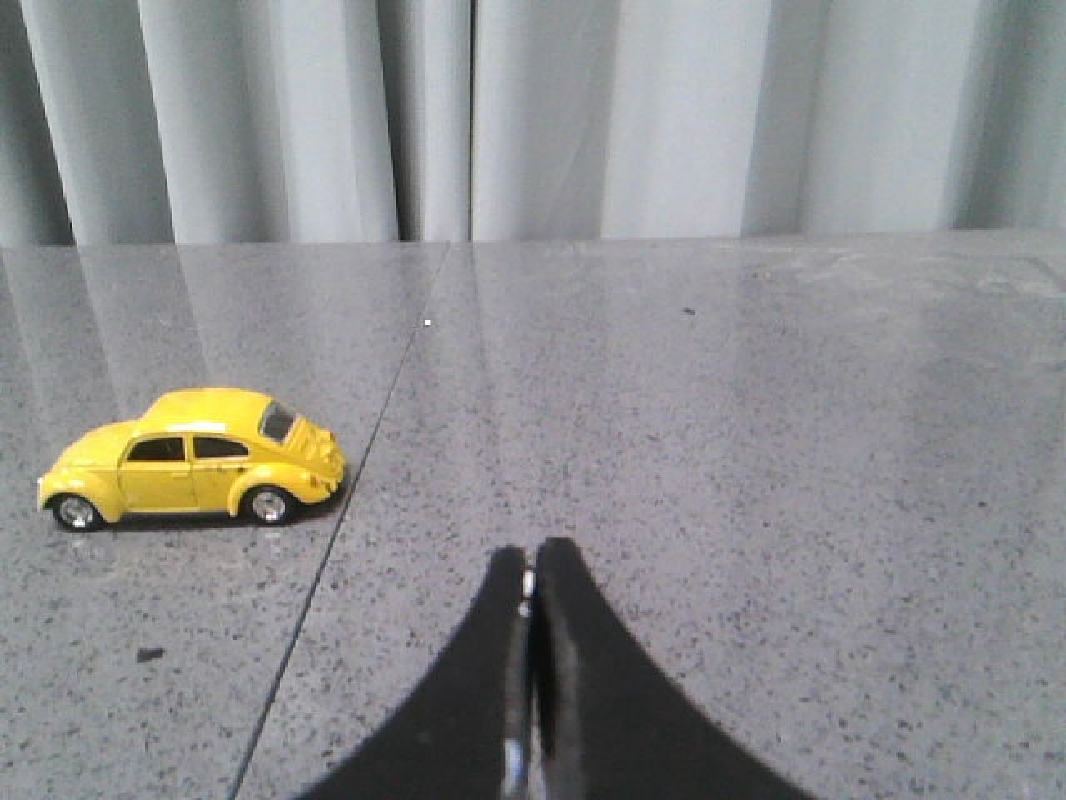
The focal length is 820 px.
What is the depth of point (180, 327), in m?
0.501
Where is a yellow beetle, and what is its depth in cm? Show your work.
Position in the image: (230, 450)
Endpoints: (189, 390), (192, 510)
Size in the image = sqrt((192 - 189)**2 + (510 - 390)**2) = 120 px
True size ~ 4.6 cm
Distance from the camera = focal length * true size / size in the image = 820 * 4.6 / 120 = 31.4 cm
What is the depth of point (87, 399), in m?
0.408
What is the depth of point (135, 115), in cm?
68.9
